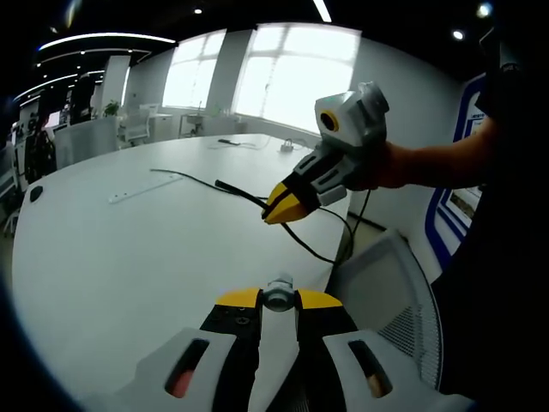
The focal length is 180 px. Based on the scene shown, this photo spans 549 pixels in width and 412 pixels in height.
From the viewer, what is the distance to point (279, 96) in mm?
2468

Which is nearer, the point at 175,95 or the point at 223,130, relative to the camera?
the point at 223,130

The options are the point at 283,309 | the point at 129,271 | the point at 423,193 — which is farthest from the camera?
the point at 423,193

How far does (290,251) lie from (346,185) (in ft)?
0.85

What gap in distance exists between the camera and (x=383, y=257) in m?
0.29

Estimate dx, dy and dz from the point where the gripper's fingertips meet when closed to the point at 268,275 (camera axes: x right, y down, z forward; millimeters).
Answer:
(-21, 73, 223)

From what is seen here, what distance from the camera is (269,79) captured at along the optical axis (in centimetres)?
241.0

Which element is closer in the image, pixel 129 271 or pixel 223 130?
pixel 129 271

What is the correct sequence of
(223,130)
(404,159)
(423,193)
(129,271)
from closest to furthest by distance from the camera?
(404,159), (129,271), (223,130), (423,193)

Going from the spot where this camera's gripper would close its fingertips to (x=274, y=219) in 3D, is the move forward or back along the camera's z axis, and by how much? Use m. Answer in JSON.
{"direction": "forward", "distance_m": 0.095}

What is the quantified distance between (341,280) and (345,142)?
0.29m

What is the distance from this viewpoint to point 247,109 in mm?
2771

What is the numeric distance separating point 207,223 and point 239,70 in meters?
3.24

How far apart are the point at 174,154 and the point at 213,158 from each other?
0.21 metres

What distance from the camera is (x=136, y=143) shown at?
8.659 ft

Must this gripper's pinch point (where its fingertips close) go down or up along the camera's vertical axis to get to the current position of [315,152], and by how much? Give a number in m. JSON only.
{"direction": "up", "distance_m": 0.135}

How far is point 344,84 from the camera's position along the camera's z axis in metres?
1.98

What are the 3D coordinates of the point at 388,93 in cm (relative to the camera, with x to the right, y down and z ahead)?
(144.6, -149.8, 170.4)

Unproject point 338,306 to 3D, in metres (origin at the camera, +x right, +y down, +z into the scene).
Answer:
(0.032, 0.052, 0.082)

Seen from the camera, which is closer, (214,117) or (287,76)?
(214,117)

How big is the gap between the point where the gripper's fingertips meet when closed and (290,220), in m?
0.10

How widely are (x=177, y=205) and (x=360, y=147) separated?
47.1 cm

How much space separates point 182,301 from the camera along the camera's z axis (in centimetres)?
23.6

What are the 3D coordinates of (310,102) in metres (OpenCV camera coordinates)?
(0.473, -1.546, 2.309)

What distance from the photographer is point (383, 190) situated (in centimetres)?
220.1

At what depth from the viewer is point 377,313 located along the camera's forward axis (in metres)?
0.22

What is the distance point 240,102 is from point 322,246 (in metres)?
3.14
